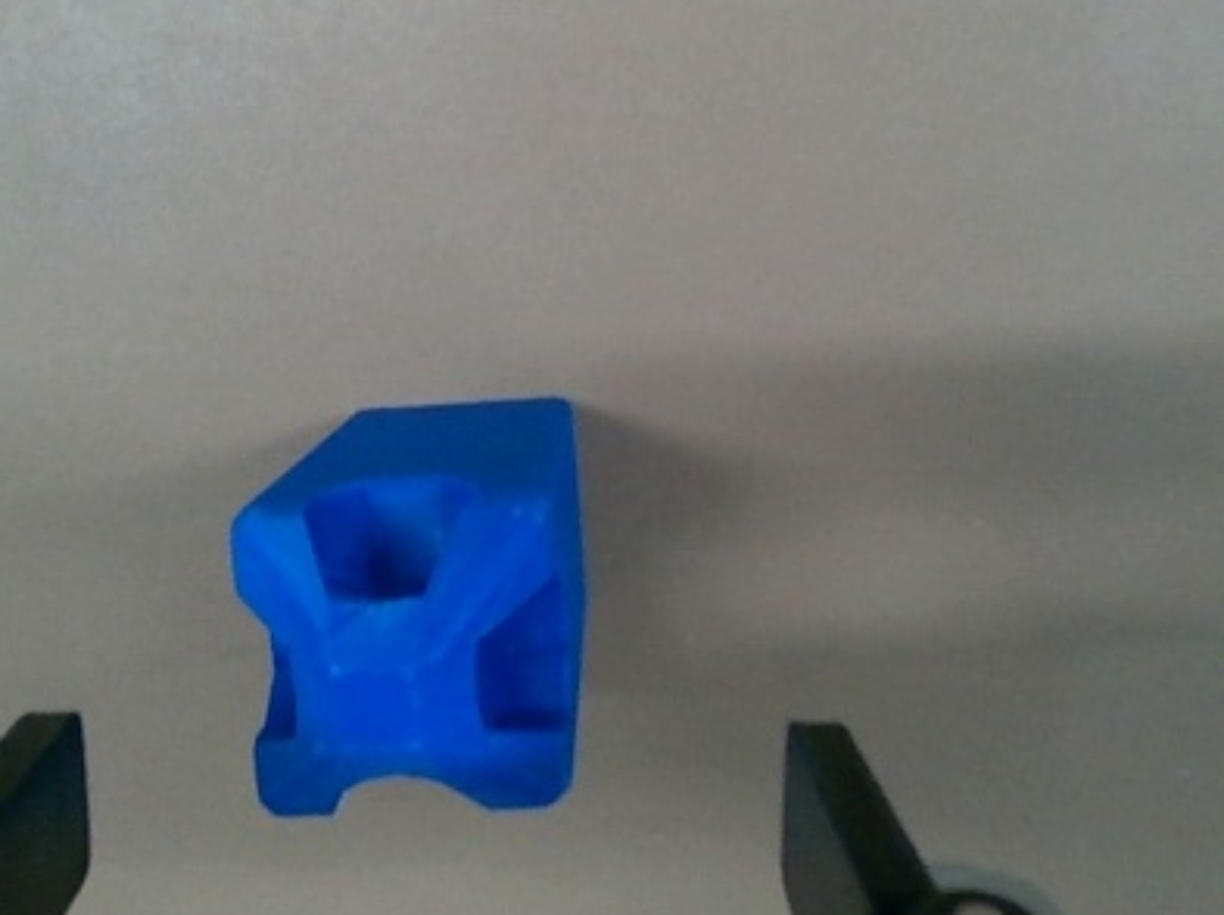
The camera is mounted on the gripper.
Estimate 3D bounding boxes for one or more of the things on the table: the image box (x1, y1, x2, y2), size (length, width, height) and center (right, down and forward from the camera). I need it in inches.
1. blue plastic block: [230, 398, 586, 815]; [1.9, 1.8, 3.6]; [-1.1, 0.7, 8.0] in

